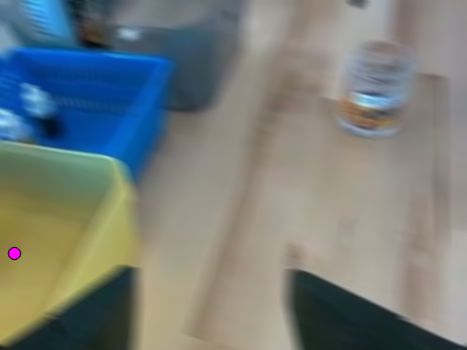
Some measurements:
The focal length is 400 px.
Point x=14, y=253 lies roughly 21.6 cm from the fingertips.
